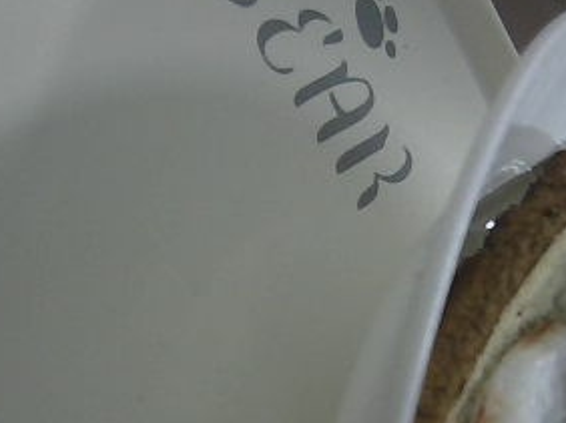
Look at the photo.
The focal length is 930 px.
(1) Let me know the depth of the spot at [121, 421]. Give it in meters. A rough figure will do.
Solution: 0.18 meters.
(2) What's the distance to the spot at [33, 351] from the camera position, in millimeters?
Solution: 168 millimeters.
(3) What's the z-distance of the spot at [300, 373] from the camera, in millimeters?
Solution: 218 millimeters.
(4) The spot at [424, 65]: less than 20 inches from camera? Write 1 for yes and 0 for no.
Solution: 1
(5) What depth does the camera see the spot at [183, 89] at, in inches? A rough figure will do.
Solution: 8 inches.
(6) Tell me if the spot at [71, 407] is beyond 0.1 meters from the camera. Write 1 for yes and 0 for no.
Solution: 1
